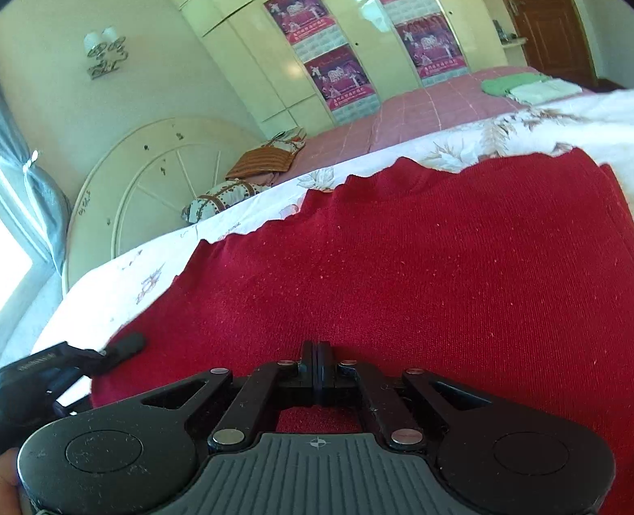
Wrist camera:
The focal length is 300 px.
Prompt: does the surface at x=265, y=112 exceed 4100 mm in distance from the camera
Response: no

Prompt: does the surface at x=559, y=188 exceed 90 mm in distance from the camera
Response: yes

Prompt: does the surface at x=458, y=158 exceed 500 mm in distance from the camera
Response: no

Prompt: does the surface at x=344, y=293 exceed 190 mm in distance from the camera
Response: no

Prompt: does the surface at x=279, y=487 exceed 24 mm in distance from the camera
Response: yes

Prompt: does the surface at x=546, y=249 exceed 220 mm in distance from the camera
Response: no

